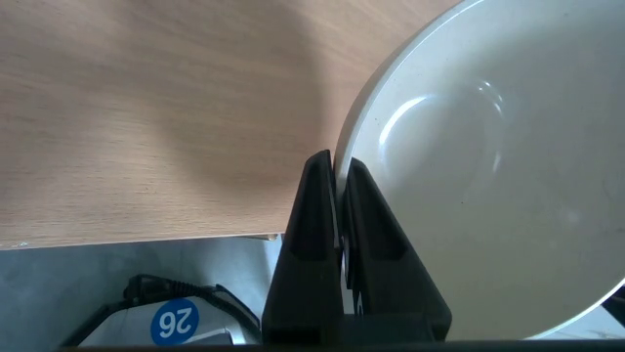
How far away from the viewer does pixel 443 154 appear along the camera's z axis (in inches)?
6.10

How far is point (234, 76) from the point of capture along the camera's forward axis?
0.572ft

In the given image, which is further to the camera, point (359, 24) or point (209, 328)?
point (209, 328)

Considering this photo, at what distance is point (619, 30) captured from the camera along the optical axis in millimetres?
116

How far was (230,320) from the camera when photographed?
2.451 ft

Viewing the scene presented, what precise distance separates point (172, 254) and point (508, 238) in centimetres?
88.6

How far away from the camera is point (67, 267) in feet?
2.330

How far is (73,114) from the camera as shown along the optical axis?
125 mm

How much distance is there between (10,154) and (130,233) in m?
0.053

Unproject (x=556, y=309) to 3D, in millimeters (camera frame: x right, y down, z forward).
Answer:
(108, 58, 138)

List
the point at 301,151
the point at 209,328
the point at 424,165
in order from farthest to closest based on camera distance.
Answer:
the point at 209,328 > the point at 301,151 > the point at 424,165

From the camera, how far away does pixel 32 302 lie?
2.170ft

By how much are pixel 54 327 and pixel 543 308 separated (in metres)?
0.912

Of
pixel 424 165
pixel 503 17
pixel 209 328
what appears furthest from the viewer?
pixel 209 328

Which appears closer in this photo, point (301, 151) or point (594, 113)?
point (594, 113)

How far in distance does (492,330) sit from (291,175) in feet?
0.437

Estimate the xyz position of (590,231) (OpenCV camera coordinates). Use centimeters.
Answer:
(12.9, 2.4, 14.4)

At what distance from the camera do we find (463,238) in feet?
0.517

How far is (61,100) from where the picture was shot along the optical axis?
12.2 centimetres

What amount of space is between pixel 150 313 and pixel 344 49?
63.7cm

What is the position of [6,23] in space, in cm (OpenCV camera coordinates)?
(-11.1, -5.6, 11.3)

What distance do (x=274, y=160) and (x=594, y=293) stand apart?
0.168 m

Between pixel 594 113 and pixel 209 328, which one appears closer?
pixel 594 113
